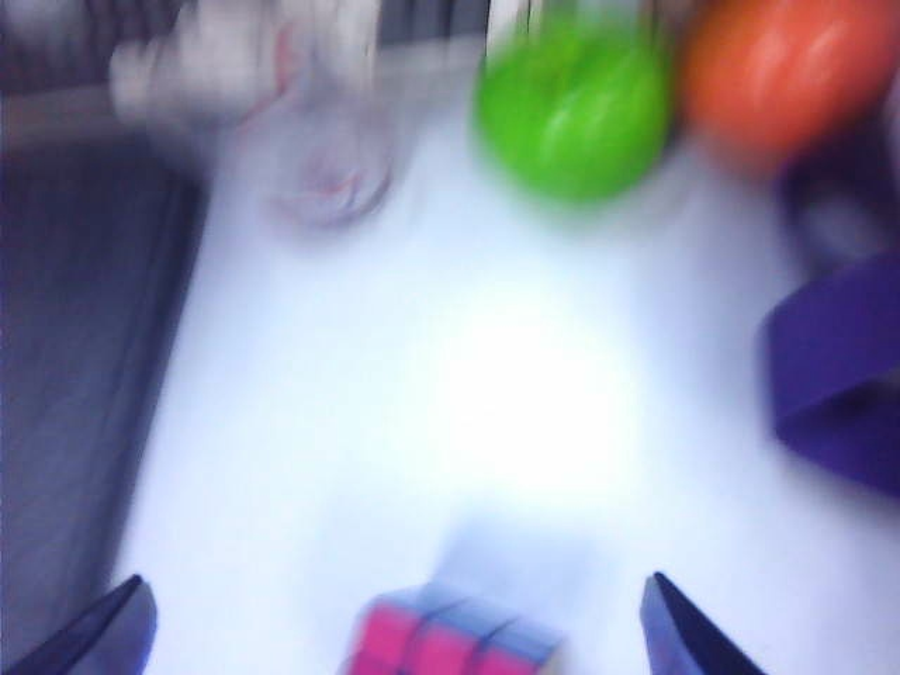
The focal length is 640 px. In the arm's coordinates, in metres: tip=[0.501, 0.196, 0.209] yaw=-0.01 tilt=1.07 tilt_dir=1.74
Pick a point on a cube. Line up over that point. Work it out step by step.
Cube: pixel (459, 640)
Going straight down, the gripper lands at: (577, 645)
Offset right in the image ≈ -0.027 m
Offset up in the image ≈ -0.002 m
Image right, in the arm's axes = (cos(yaw), sin(yaw)) = (cos(-0.01), sin(-0.01)) = (1.000, -0.010)
Image up, in the arm's axes = (-sin(yaw), cos(yaw)) = (0.010, 1.000)
Move = offset right × image right + offset up × image up = -0.027 × (1.000, -0.010) + (-0.002) × (0.010, 1.000) = (-0.027, -0.002) m
Target = tip + move = (0.501, 0.196) + (-0.027, -0.002) = (0.474, 0.194) m
Distance to move = √((-0.027)² + (-0.002)²) = 0.027 m
Lined up before the move (within 0.02 m)? 0.027 ≥ 0.02, so no
